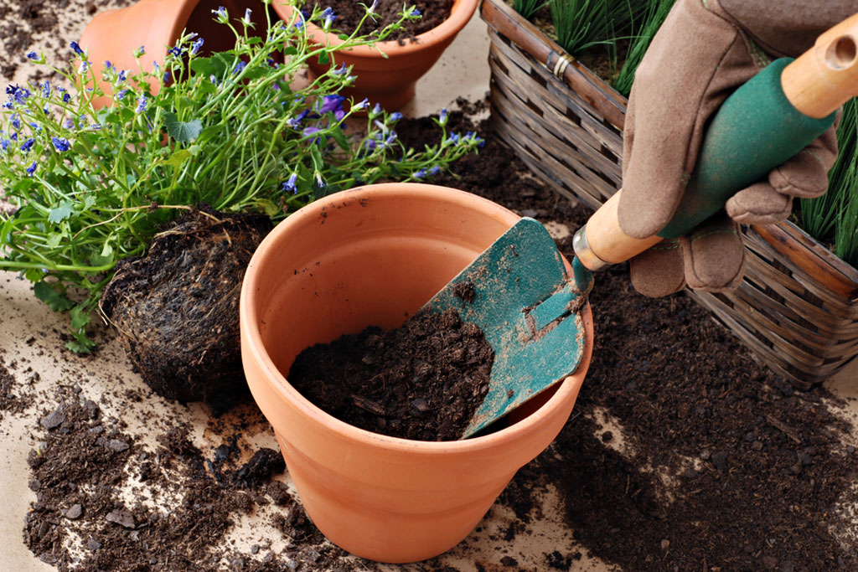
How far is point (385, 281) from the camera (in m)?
0.703
